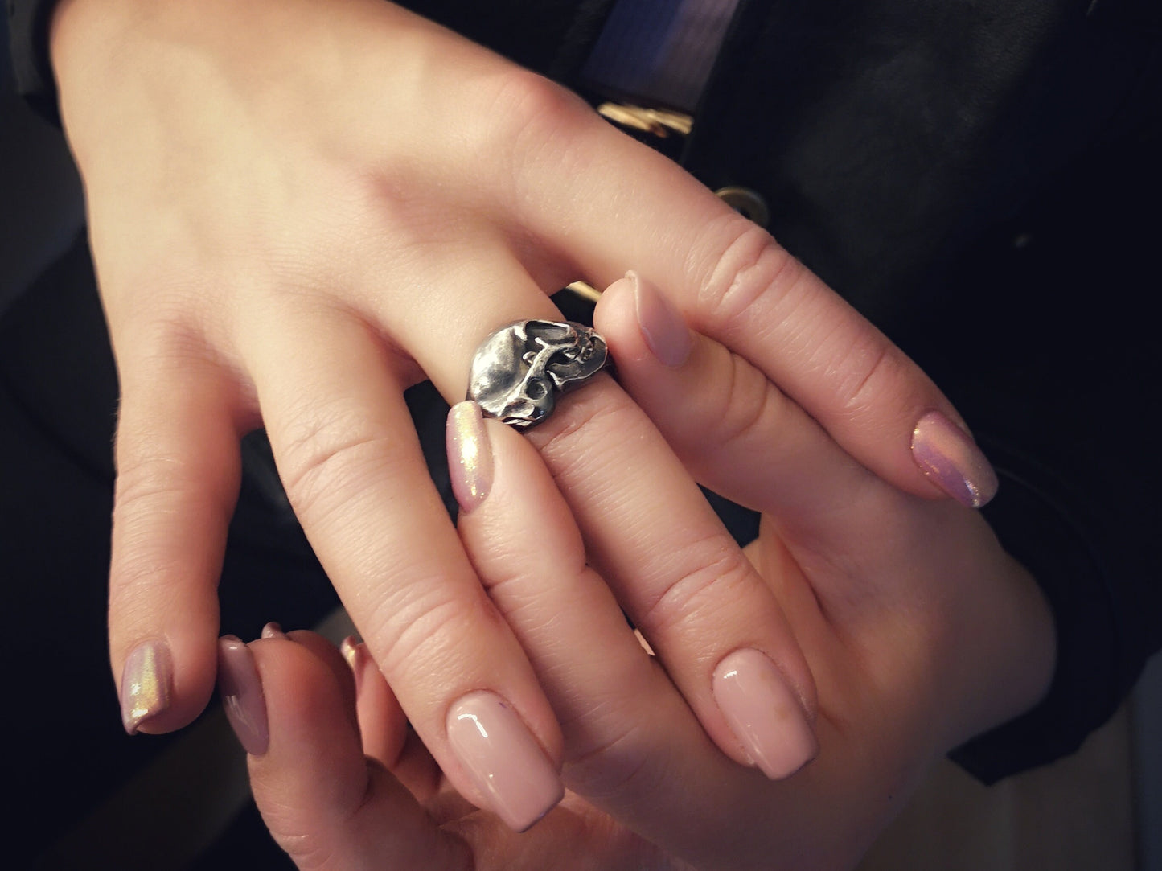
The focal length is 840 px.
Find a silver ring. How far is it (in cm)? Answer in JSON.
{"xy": [532, 369], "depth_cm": 12.5}
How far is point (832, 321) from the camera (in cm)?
13.8
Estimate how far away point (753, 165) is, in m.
0.18
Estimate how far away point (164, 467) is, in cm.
14.3
